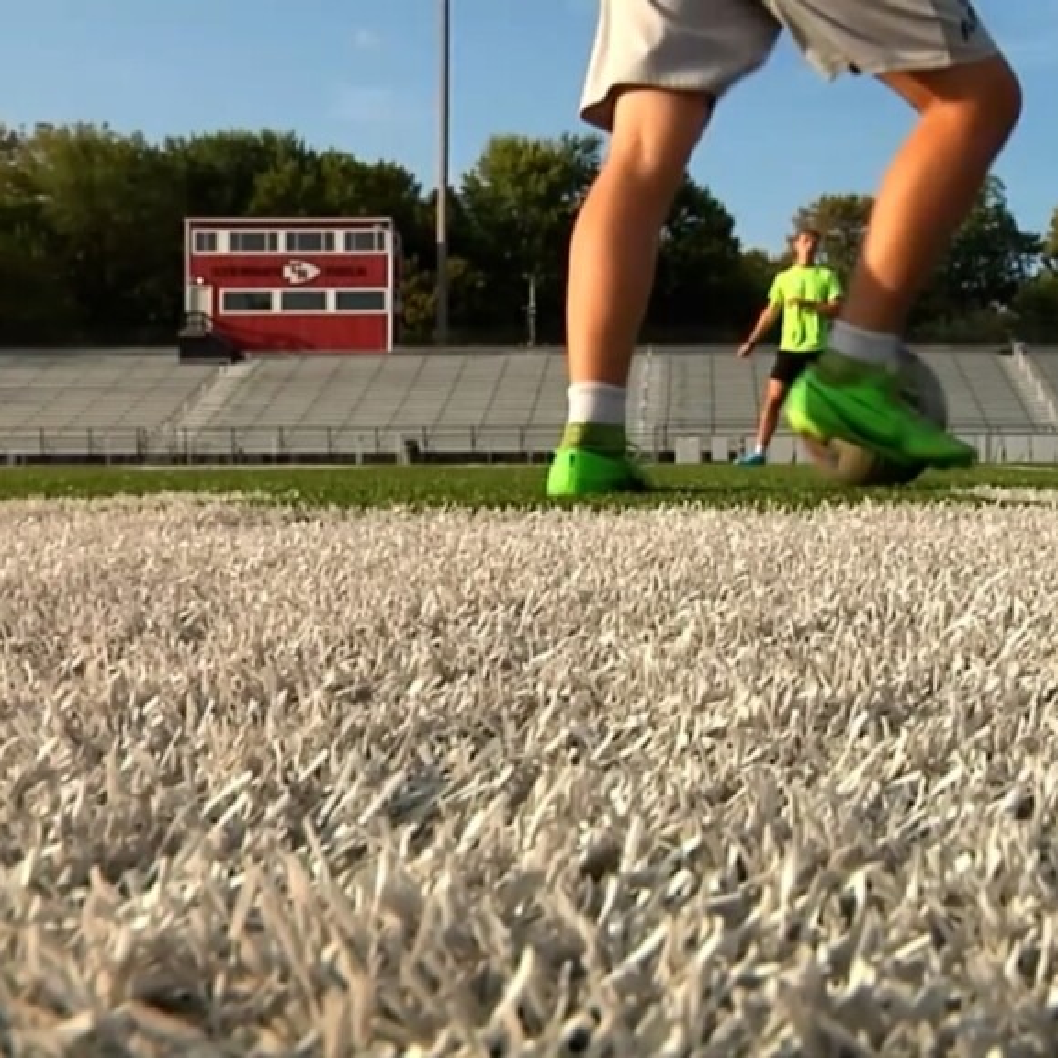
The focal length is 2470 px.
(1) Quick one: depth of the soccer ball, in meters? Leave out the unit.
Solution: 3.4
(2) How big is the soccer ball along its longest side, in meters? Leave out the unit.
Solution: 0.2
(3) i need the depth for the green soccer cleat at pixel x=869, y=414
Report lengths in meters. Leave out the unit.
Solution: 3.4
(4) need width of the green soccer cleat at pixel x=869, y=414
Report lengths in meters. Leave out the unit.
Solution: 0.1
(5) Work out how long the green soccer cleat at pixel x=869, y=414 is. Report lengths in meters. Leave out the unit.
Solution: 0.3
